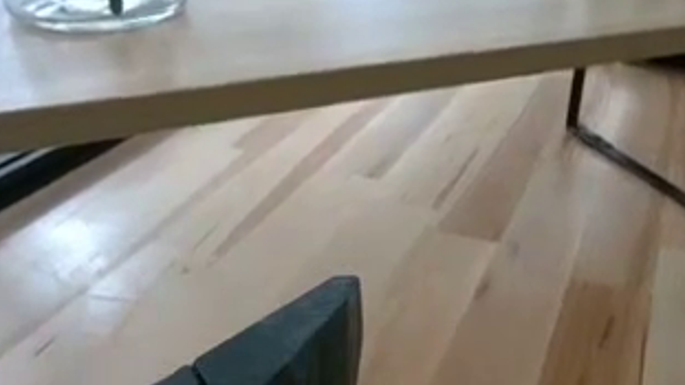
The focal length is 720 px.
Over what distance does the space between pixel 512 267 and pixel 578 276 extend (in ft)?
0.117

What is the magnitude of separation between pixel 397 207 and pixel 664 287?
0.165 meters

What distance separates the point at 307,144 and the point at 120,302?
0.190m

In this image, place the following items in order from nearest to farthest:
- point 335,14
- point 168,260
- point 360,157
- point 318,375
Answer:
point 318,375 → point 335,14 → point 168,260 → point 360,157

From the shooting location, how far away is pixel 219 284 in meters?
0.383

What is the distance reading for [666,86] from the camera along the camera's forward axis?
0.597 metres

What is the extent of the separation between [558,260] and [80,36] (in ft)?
0.836

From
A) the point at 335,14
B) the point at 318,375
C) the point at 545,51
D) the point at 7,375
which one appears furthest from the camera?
the point at 7,375

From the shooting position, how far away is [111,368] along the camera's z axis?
1.099 ft

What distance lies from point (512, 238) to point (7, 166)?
0.305 m

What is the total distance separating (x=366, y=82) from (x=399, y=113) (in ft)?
1.104

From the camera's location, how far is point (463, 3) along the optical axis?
295 millimetres

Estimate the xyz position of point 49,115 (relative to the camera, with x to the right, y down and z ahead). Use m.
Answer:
(-0.075, -0.020, 0.204)

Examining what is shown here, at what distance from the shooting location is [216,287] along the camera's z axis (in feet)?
1.251

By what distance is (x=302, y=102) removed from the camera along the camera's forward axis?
8.89 inches

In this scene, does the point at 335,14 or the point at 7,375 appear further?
the point at 7,375

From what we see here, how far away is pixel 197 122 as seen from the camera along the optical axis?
217 mm

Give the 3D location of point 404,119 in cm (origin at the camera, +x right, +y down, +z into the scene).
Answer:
(4.9, -5.6, 55.4)

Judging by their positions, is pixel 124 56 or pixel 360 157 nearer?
pixel 124 56

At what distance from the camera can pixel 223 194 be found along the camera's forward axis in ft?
1.530

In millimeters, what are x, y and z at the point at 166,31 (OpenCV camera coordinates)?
(-59, -55, 261)

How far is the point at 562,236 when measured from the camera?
399 mm

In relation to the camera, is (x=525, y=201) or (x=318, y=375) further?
(x=525, y=201)
